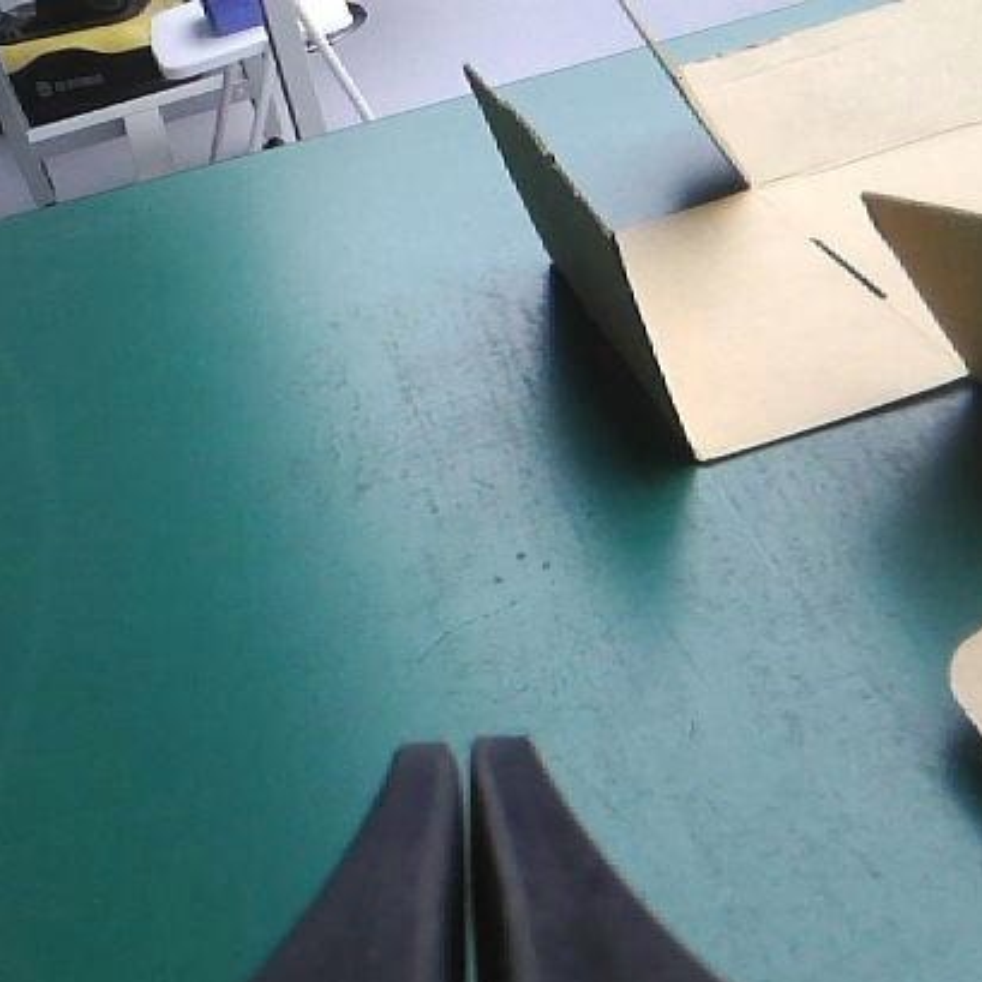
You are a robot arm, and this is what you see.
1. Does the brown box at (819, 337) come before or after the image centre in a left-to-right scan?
after
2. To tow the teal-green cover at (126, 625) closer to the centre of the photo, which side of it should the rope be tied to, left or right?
right
